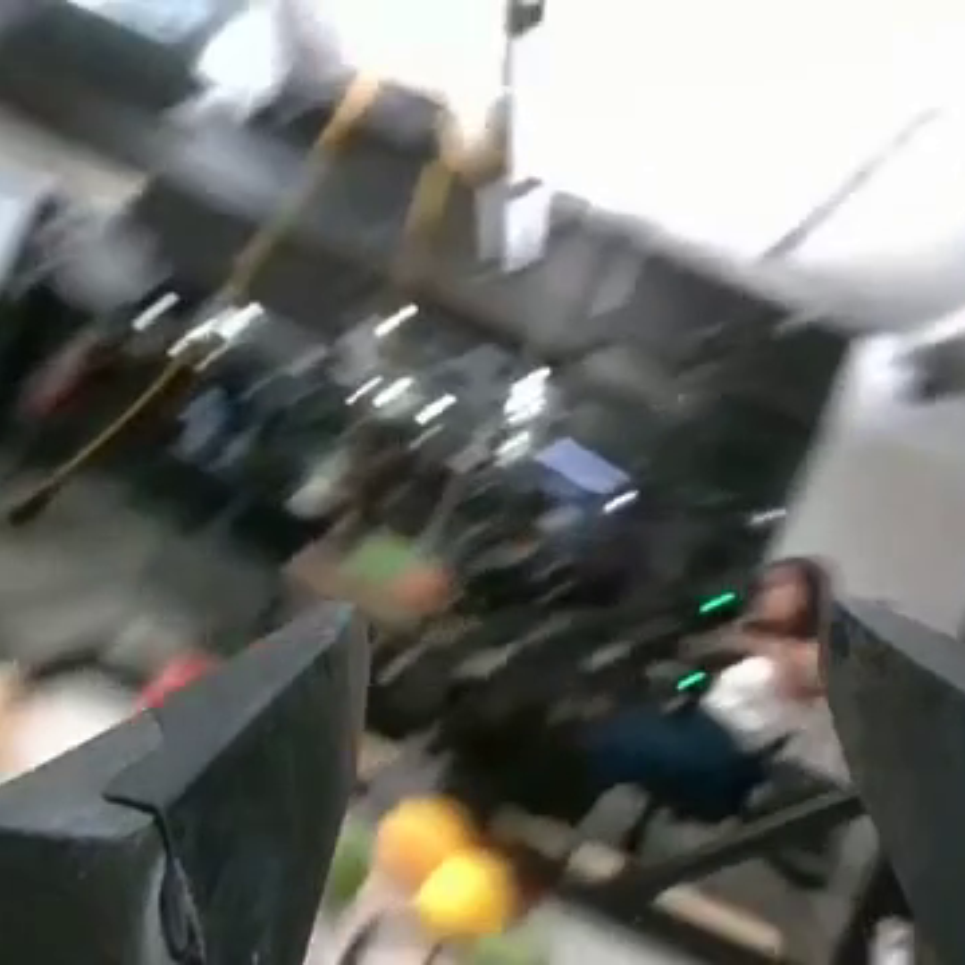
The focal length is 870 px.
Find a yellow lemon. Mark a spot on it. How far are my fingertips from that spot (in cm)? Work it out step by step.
Where the fingertips would meet: at (595, 643), depth ≈ 11.0 cm
Yellow lemon: at (467, 896), depth ≈ 60.2 cm
Forward = object depth − fingertip depth = 60.2 − 11.0 = 49.2 cm
Right of the fingertips ≈ -4.3 cm
Down from the fingertips ≈ 26.3 cm
Distance = √(forward² + right² + down²) = √(49.2² + (-4.3)² + 26.3²) = 56.0 cm
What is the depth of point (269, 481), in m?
4.500
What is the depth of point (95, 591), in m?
4.128
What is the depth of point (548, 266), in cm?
450.2
